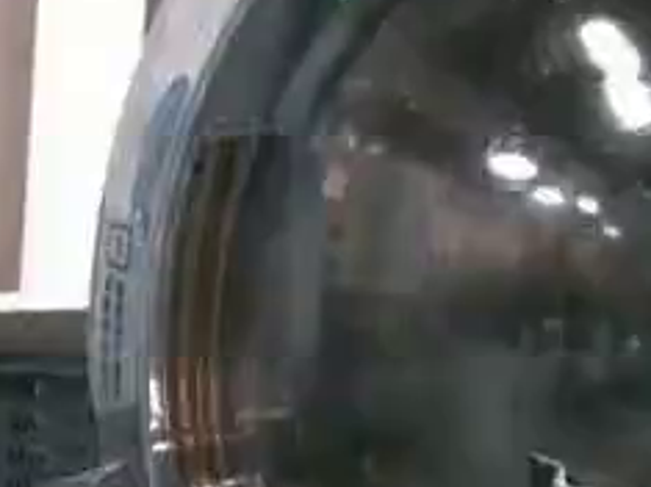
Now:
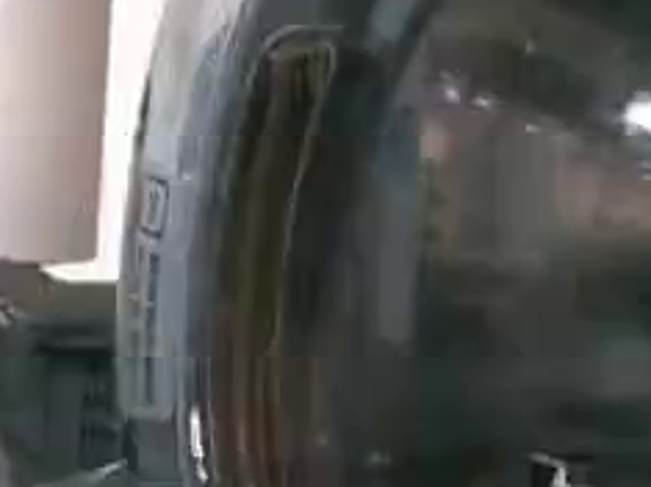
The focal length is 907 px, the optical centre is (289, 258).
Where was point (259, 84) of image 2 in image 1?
[200, 156]
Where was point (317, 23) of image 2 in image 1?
[245, 113]
